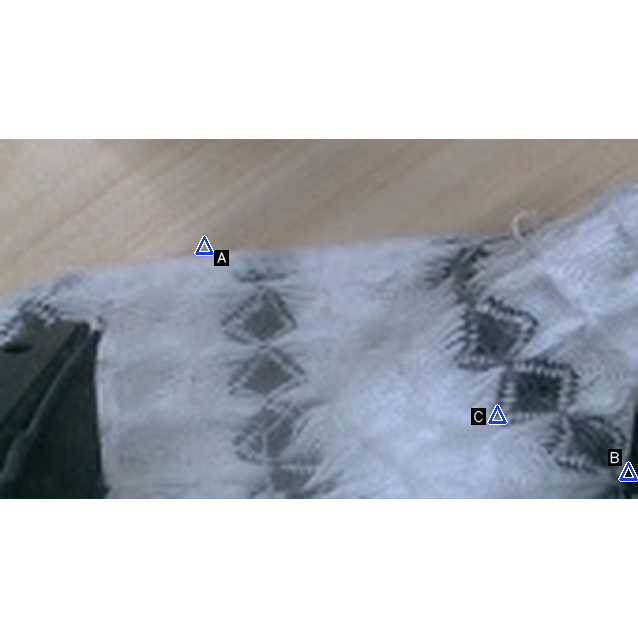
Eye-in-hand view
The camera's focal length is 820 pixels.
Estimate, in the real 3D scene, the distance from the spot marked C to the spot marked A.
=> ~60 millimeters
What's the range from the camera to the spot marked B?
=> The spot marked B sits about 99 millimeters away.
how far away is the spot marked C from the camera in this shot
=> Maybe 125 millimeters.
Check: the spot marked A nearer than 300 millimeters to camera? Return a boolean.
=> true
